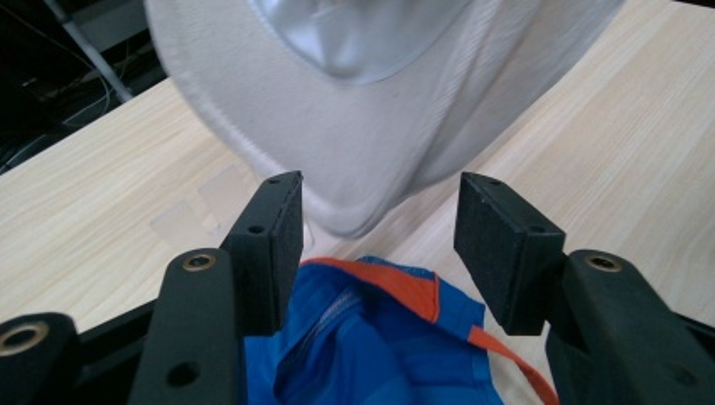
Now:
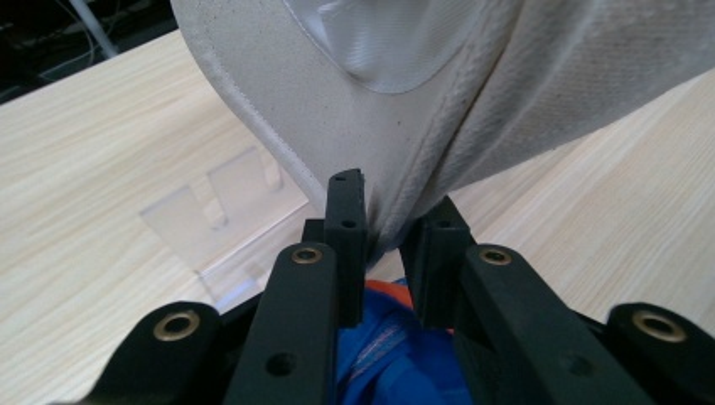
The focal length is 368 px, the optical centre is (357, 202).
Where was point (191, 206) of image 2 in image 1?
[189, 215]
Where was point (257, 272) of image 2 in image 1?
hidden
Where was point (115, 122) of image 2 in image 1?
[130, 157]
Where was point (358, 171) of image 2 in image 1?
[298, 173]
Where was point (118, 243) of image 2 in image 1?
[138, 254]
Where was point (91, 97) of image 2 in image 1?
[109, 138]
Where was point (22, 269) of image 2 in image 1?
[66, 280]
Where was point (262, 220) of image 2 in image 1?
hidden
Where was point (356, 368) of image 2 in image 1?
[319, 326]
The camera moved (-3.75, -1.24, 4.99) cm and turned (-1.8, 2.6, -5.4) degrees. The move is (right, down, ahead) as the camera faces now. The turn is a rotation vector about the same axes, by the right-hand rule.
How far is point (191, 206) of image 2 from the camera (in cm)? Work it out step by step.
In image 1: (189, 215)
Lens distortion: small
Corrected for the turn = (189, 215) rotated by (1.8, -2.6, 5.4) degrees = (168, 187)
Shift in x = 168 - 191 = -23 px
Pixels from centre = 168 - 357 = -189 px
Depth = (focal length * move right - pixels from centre * move ahead) / shift = (368 * (-3.75) - (-189) * 4.99) / (-23) = (-1380 - (-943.11)) / (-23) = -436.89 / (-23) = 19.0 cm
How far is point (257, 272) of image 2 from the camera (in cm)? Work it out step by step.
In image 1: hidden, so can't triangulate
Estimated depth ≈ 22.4 cm
